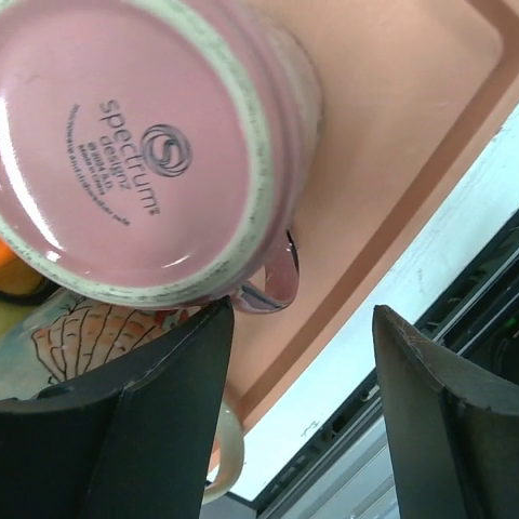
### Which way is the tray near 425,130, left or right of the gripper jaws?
right

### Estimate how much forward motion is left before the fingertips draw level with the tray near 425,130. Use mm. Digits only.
96

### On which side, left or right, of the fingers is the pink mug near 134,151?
left

